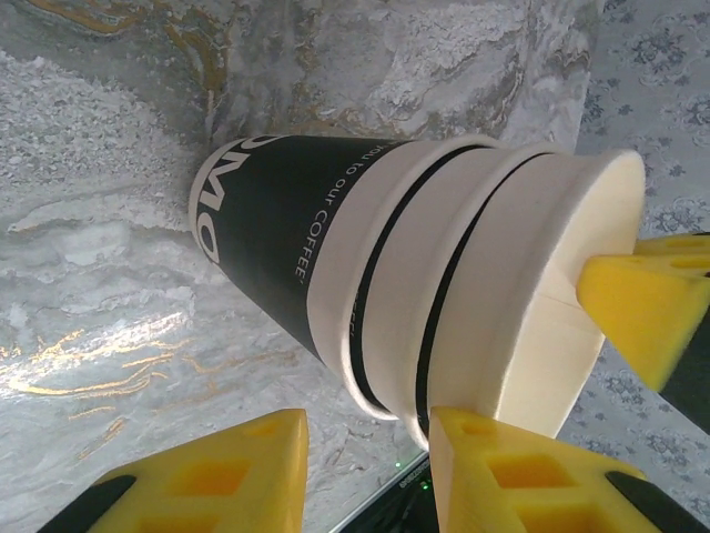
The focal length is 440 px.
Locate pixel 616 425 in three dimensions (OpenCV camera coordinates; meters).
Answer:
(0.351, 0.218, 0.592)

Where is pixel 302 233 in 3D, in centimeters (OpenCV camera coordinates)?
(-1.5, -0.9, 11.2)

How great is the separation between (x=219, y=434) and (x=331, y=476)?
0.953 feet

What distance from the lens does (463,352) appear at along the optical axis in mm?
84

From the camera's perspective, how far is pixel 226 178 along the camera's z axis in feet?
0.498

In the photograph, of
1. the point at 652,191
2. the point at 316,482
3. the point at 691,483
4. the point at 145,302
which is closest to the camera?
the point at 145,302

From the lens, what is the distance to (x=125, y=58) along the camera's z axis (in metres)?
0.157

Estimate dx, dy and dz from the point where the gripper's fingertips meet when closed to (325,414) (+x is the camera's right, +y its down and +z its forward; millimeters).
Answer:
(-26, 69, 213)

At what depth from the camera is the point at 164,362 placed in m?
0.207

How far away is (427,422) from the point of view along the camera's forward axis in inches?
3.83

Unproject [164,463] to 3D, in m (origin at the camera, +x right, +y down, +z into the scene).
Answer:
(-0.030, 0.030, 0.067)

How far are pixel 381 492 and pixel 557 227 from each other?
1.274 feet

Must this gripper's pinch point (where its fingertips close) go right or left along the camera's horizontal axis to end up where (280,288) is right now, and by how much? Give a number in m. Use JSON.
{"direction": "left", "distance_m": 0.023}

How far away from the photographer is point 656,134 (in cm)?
46.8

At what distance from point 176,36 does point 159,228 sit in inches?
3.00

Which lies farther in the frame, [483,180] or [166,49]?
[166,49]

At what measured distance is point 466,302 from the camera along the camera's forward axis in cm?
8.4

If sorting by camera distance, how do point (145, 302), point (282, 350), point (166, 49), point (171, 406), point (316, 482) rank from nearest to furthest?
point (166, 49), point (145, 302), point (171, 406), point (282, 350), point (316, 482)

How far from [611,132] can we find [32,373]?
0.567 meters

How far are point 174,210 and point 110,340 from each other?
0.062 metres

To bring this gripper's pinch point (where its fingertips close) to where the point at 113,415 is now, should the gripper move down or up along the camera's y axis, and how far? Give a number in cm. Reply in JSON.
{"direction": "down", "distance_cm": 3.3}

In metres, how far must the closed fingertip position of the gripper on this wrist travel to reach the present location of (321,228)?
0.048

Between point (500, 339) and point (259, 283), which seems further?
point (259, 283)

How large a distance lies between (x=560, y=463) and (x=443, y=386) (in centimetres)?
2.7

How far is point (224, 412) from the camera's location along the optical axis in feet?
0.794

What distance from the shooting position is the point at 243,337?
0.769 ft

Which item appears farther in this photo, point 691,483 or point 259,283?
point 691,483
